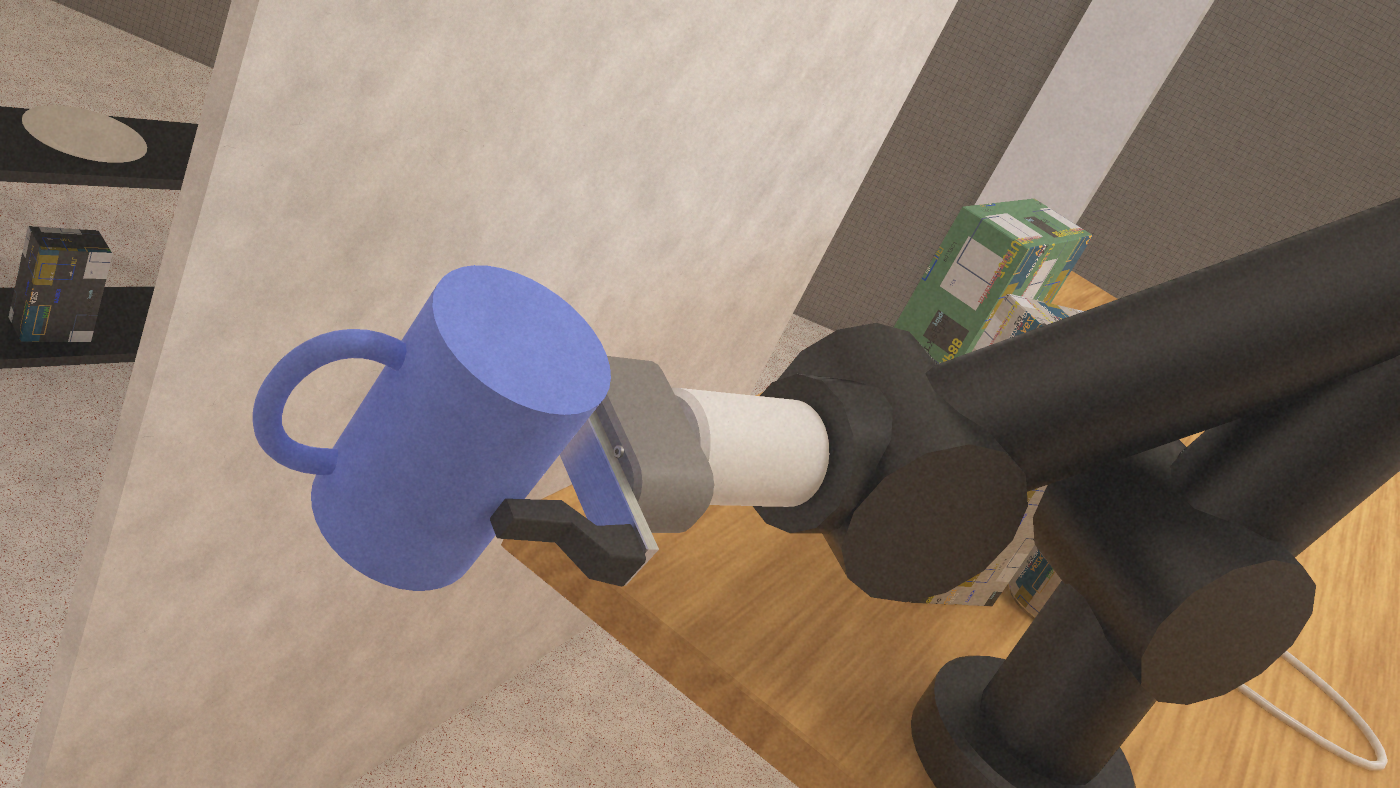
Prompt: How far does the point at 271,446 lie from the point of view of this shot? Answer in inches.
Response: 18.3

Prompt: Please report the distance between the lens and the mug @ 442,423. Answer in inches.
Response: 17.3

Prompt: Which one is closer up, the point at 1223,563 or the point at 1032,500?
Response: point at 1223,563

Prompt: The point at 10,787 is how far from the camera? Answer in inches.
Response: 55.4

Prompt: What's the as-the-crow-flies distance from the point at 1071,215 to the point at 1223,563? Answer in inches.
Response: 105.5

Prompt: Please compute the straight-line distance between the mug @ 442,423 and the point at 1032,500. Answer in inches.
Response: 19.6

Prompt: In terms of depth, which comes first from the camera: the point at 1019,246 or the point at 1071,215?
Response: point at 1019,246

